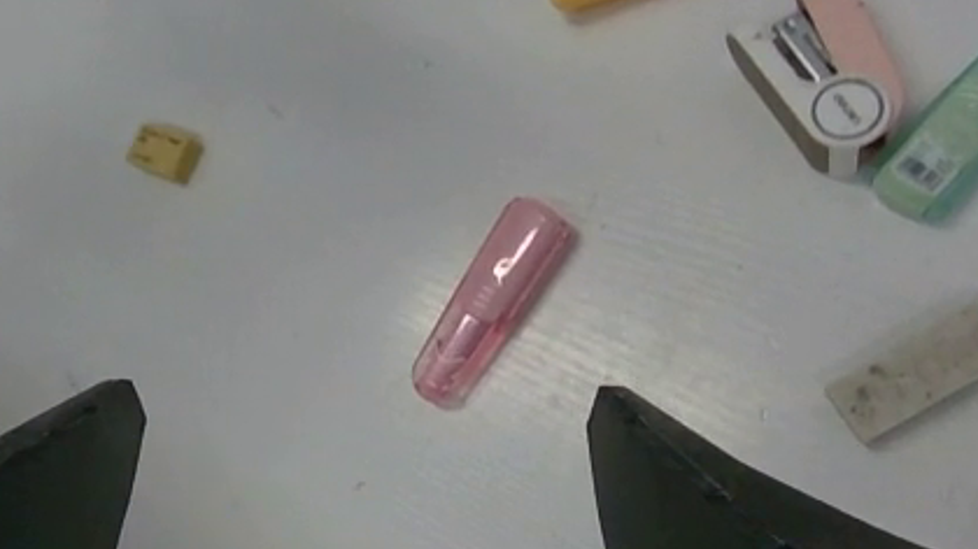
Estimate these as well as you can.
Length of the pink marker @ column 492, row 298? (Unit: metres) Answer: 0.085
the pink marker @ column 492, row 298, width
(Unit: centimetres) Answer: 2.6
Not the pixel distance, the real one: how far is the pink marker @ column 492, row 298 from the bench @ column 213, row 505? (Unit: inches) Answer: 5.9
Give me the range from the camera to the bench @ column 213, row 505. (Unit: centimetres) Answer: 38.3
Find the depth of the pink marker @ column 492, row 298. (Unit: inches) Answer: 13.4
